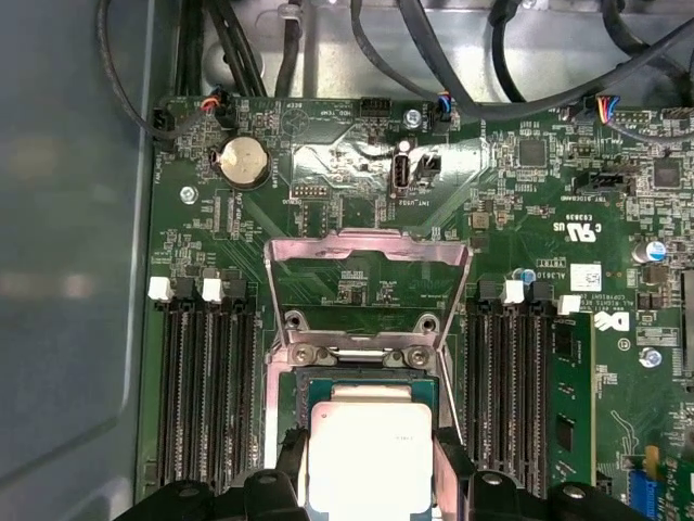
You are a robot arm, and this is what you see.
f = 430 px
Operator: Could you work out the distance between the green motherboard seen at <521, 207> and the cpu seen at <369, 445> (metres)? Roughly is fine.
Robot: 0.11m
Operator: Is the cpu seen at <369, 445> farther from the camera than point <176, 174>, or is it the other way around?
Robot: point <176, 174>
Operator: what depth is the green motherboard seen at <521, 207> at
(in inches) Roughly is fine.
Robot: 7in
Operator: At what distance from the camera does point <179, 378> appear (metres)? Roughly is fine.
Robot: 0.18m
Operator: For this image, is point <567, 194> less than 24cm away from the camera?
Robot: yes
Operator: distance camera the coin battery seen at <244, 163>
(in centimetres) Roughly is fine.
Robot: 18cm
